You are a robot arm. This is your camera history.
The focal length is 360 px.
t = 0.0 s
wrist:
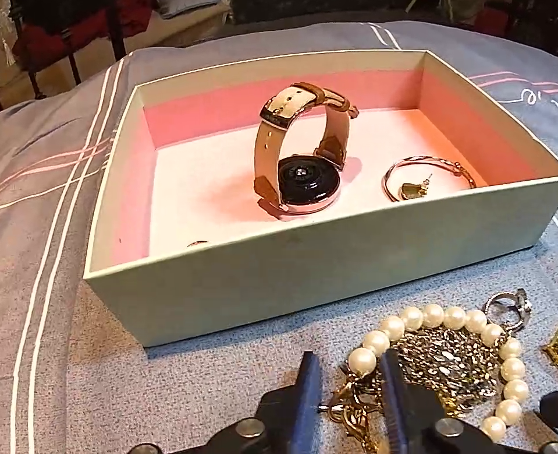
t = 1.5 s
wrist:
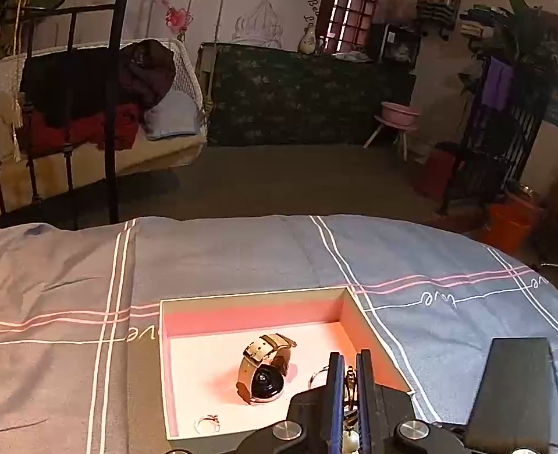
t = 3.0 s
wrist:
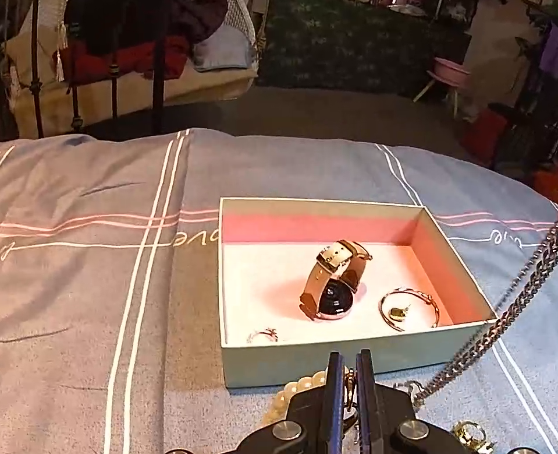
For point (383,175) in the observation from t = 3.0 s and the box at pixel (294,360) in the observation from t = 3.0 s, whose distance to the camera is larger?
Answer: point (383,175) in the observation from t = 3.0 s
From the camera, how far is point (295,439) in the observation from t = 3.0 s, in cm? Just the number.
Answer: 7.1
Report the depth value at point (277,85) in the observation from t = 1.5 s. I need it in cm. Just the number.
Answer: 251.4
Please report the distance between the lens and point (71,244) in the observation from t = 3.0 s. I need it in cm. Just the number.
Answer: 32.1
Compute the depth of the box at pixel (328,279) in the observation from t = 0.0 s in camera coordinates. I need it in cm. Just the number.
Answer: 12.9
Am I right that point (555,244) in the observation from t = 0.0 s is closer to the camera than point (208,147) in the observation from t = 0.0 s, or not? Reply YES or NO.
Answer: YES
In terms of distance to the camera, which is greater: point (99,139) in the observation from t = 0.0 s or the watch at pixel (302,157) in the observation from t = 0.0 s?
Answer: point (99,139) in the observation from t = 0.0 s
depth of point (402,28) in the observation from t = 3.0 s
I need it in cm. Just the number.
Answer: 243.1
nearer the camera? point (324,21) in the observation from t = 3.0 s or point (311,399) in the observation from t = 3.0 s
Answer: point (311,399) in the observation from t = 3.0 s
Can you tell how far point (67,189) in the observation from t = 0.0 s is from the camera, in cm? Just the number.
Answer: 23.7
